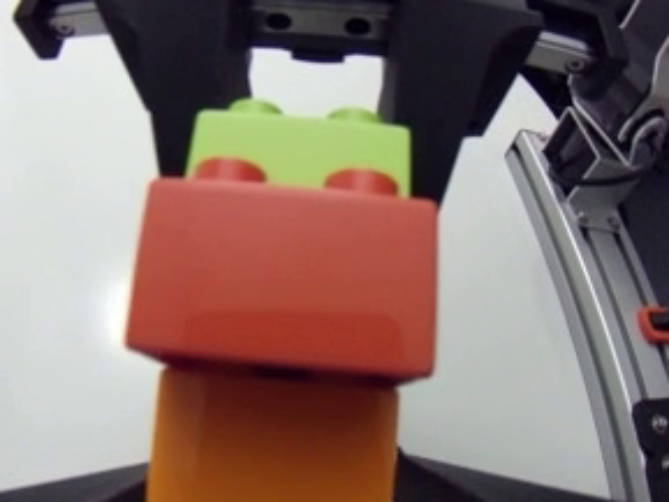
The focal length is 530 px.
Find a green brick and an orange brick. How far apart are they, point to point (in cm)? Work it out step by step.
Green brick: at (302, 149), depth ≈ 7.2 cm
Orange brick: at (271, 447), depth ≈ 6.6 cm
Offset in the image plane ≈ 4.1 cm
Depth offset = 7.2 - 6.6 = 0.6 cm
Total distance = √(offset in the image plane² + depth offset²) = √(4.1² + 0.6²) = 4.1 cm
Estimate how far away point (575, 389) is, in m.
0.347
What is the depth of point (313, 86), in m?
0.475
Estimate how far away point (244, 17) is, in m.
0.111
